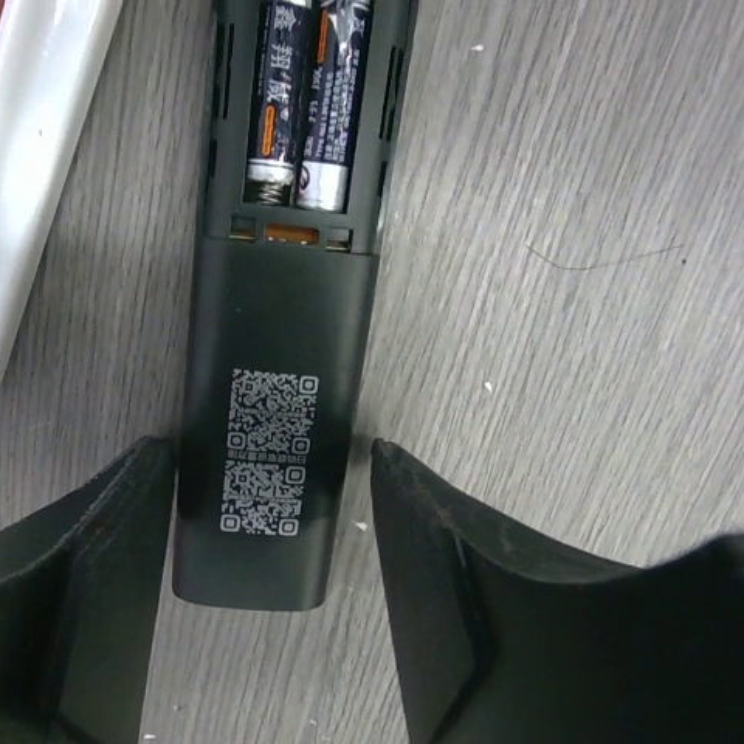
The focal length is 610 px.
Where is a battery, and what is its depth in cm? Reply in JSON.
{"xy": [343, 31], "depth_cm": 11.5}
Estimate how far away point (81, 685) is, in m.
0.072
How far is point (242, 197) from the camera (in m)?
0.122
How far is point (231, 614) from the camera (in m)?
0.170
